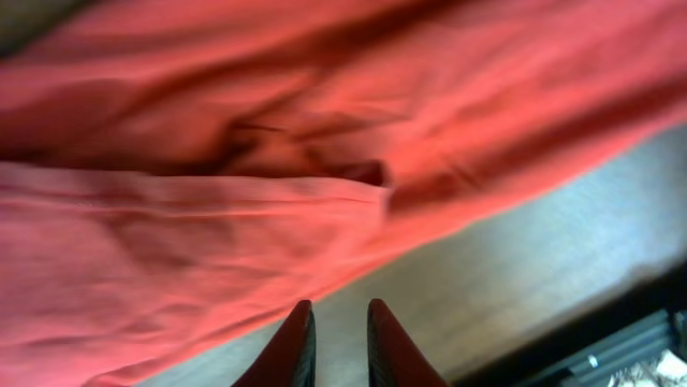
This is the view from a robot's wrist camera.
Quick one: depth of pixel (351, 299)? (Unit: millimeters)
219 mm.
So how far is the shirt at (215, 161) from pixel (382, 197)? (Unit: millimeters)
75 mm.
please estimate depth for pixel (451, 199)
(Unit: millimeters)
179 mm.
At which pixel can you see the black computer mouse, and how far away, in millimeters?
This image doesn't seem to have a black computer mouse in it.
